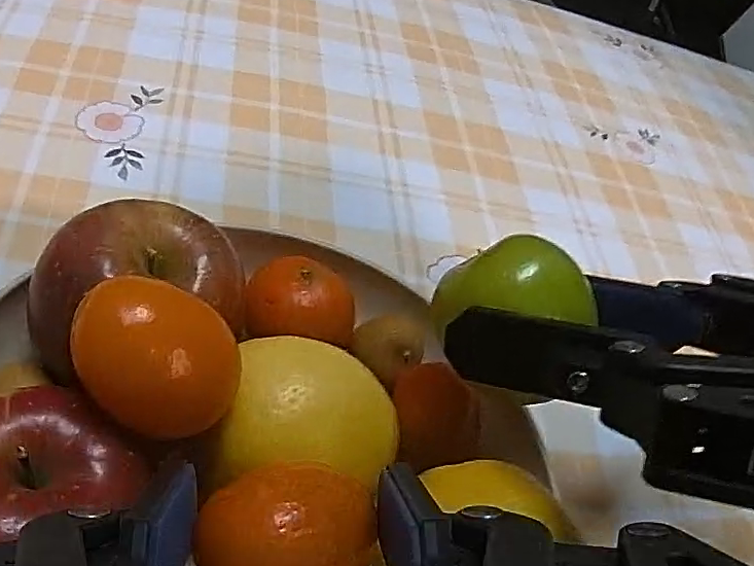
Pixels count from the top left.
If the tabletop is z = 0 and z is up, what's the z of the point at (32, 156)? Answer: 0 mm
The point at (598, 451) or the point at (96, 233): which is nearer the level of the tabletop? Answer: the point at (598, 451)
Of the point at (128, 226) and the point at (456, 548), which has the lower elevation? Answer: the point at (128, 226)
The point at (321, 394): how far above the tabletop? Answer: 59 mm
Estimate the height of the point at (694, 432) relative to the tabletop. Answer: 119 mm
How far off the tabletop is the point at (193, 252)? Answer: 55 mm
